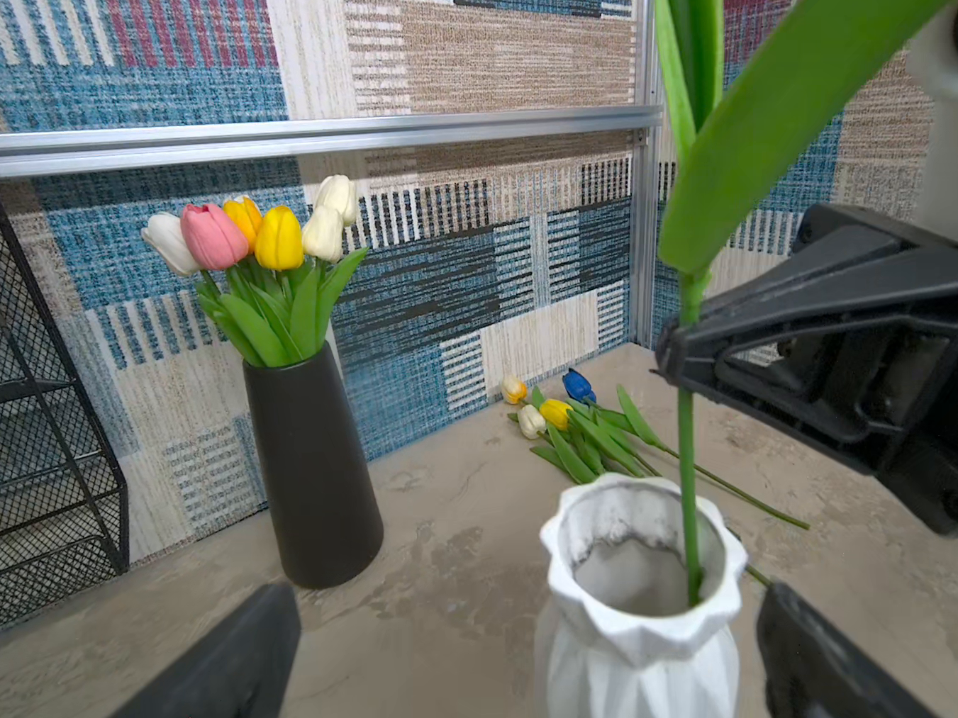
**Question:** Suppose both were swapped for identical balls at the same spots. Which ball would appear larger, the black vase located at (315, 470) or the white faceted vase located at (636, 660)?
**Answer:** The white faceted vase.

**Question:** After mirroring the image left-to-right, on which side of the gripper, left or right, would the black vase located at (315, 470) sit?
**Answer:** Right.

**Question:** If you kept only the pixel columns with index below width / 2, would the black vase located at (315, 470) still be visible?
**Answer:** Yes.

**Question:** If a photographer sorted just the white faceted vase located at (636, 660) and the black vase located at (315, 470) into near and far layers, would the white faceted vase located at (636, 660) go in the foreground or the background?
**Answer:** The foreground.

